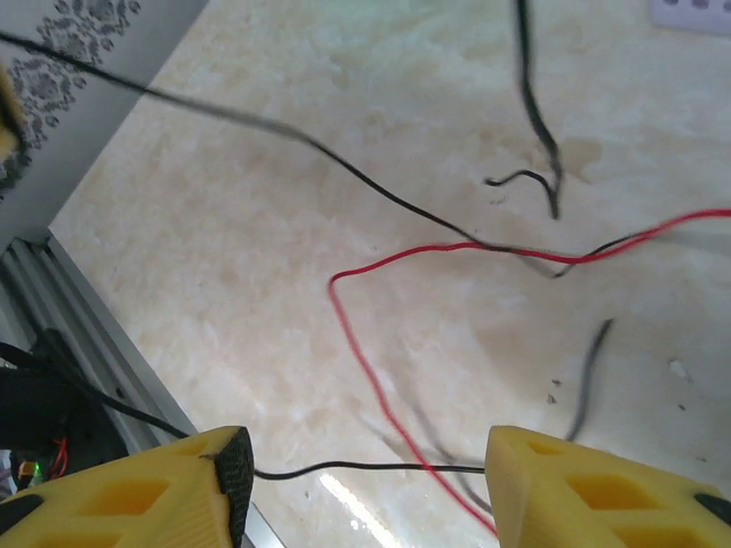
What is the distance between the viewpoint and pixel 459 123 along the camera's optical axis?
0.303 m

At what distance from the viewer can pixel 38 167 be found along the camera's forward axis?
0.568 m

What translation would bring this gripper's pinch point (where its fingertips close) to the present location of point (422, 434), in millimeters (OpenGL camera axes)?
(29, -48, -147)

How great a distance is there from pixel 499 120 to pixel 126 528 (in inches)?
11.50

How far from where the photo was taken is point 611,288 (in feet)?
0.727

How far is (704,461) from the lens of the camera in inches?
7.14

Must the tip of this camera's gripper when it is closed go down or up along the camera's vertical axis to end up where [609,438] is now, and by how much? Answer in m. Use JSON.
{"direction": "down", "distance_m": 0.037}

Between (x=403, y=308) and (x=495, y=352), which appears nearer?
(x=495, y=352)

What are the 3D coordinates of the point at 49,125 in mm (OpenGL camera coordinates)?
(-396, 193, -557)

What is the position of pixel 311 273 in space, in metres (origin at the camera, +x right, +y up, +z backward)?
(-0.039, 0.004, -0.318)

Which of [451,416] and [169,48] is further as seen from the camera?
[169,48]

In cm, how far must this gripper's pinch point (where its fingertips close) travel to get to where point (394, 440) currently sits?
16.3

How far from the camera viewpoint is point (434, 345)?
0.837 feet

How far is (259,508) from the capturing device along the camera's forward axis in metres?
0.270

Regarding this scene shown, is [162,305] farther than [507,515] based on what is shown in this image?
Yes

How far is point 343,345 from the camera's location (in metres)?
0.284

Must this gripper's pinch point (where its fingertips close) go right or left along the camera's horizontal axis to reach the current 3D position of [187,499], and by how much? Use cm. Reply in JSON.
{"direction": "left", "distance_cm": 2.6}

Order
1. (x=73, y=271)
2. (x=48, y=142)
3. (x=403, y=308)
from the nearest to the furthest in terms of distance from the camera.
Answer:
(x=403, y=308) → (x=73, y=271) → (x=48, y=142)

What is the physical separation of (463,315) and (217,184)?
269 millimetres

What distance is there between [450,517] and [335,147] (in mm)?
266

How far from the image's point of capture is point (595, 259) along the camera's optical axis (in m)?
0.230

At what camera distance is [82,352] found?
41.7 cm

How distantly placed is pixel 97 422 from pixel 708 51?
0.484 metres

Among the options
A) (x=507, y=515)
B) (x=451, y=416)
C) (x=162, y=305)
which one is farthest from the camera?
(x=162, y=305)

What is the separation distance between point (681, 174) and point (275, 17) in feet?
1.364

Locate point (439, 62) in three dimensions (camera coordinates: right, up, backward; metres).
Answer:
(0.055, 0.162, -0.333)

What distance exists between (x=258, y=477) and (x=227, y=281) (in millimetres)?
151
